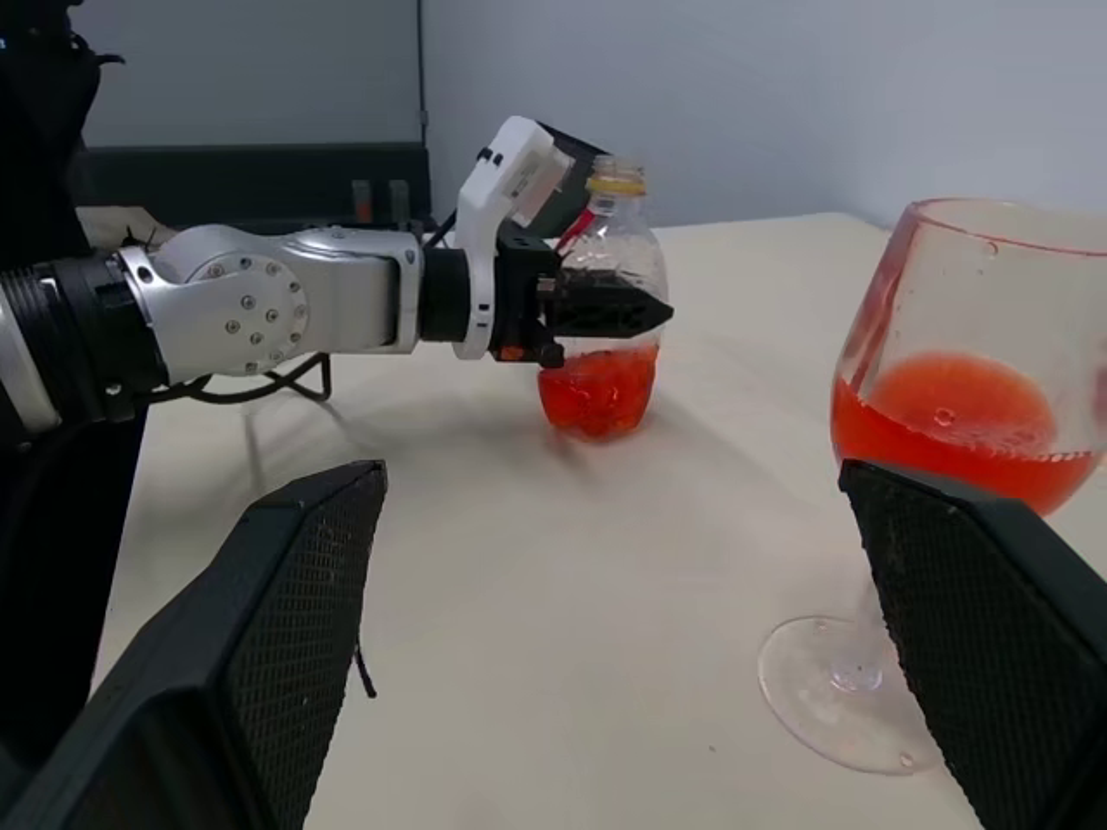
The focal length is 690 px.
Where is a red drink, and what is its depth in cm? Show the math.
Position in the image: (594, 398)
Edge pixels: (544, 403), (650, 389)
Apparent size = sqrt((650 - 544)^2 + (403 - 389)^2) = 107 px
Real size ≈ 6.3 cm
Distance = focal length * real size / apparent size = 690 * 6.3 / 107 = 40.6 cm
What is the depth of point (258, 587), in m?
0.064
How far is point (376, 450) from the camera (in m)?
0.396
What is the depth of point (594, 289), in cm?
35.0
